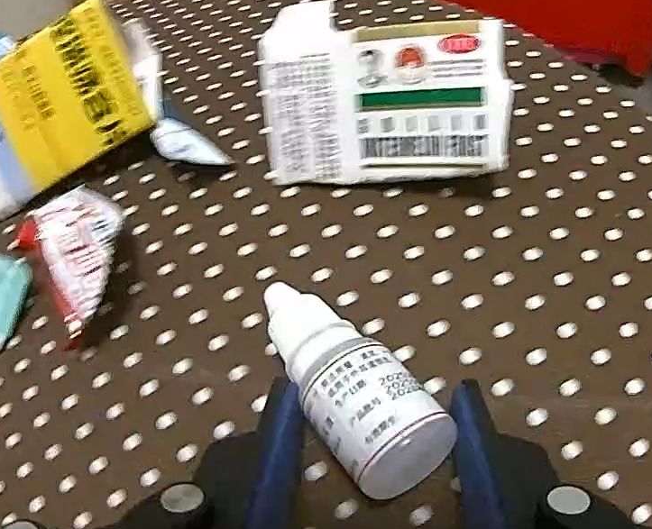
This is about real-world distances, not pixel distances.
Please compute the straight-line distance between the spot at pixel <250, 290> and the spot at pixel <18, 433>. Looks like 8.6 centimeters.
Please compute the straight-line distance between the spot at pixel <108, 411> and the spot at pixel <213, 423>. Looks like 3.3 centimeters.
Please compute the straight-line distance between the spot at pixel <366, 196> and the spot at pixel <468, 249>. Looks like 3.8 centimeters.
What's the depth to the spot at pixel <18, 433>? Its depth is about 14.6 centimeters.
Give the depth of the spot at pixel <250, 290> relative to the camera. It's 16.2 centimeters away.
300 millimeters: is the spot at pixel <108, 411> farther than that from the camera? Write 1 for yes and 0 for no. 0
